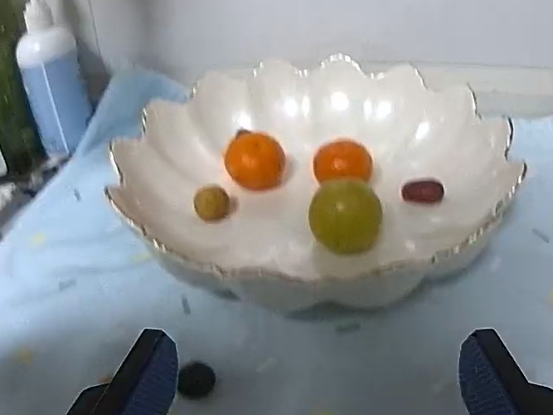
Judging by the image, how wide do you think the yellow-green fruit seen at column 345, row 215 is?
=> 4.7 centimetres.
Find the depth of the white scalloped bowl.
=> 37.8 centimetres.
